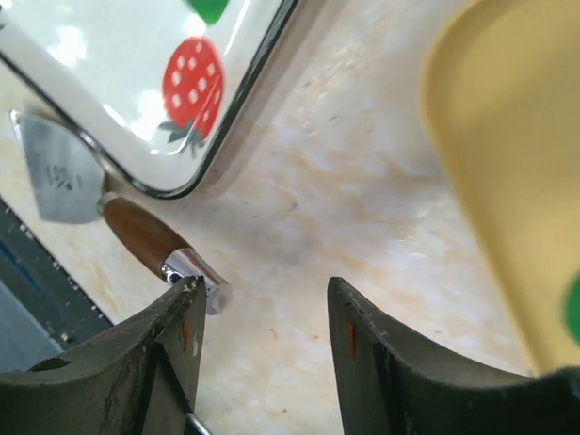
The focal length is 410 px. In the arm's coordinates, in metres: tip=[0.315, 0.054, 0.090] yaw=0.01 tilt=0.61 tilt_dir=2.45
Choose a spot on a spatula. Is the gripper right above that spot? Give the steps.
Spatula: at (65, 169)
Where the gripper would land: (335, 208)
Error right in the image ≈ -0.217 m
Error up in the image ≈ -0.020 m, after correcting for the viewing angle (in raw pixels, the point is above the landing spot)
Image right, in the arm's axes = (cos(yaw), sin(yaw)) = (cos(0.01), sin(0.01)) = (1.000, 0.010)
Image up, in the arm's axes = (-sin(yaw), cos(yaw)) = (-0.010, 1.000)
Move = error right · image right + error up · image up = -0.217 · (1.000, 0.010) + (-0.020) · (-0.010, 1.000) = (-0.217, -0.022) m
Target = tip + move = (0.315, 0.054) + (-0.217, -0.022) = (0.098, 0.032) m
Distance to move = √((-0.217)² + (-0.022)²) = 0.218 m
Lined up (within 0.02 m)? 0.218 ≥ 0.02, so no
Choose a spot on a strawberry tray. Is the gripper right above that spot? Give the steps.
Strawberry tray: at (143, 68)
Where the gripper would land: (335, 208)
Error right in the image ≈ -0.116 m
Error up in the image ≈ 0.060 m
Image right, in the arm's axes = (cos(yaw), sin(yaw)) = (cos(0.01), sin(0.01)) = (1.000, 0.010)
Image up, in the arm's axes = (-sin(yaw), cos(yaw)) = (-0.010, 1.000)
Move = error right · image right + error up · image up = -0.116 · (1.000, 0.010) + 0.060 · (-0.010, 1.000) = (-0.117, 0.059) m
Target = tip + move = (0.315, 0.054) + (-0.117, 0.059) = (0.198, 0.113) m
Distance to move = √((-0.117)² + 0.059²) = 0.131 m
Lined up (within 0.02 m)? 0.131 ≥ 0.02, so no
